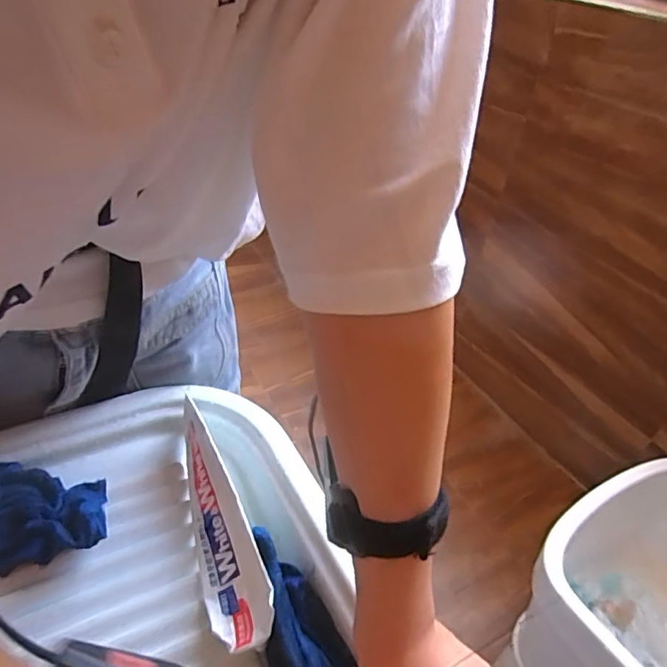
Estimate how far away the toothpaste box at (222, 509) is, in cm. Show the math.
Edges: (186, 395), (255, 648)
Real size ≈ 20.0 cm
Apparent size = √((255 - 186)² + (648 - 395)²) = 262 px
Focal length ≈ 530 px
Distance = focal length × real size / apparent size = 530 × 20.0 / 262 = 40.5 cm
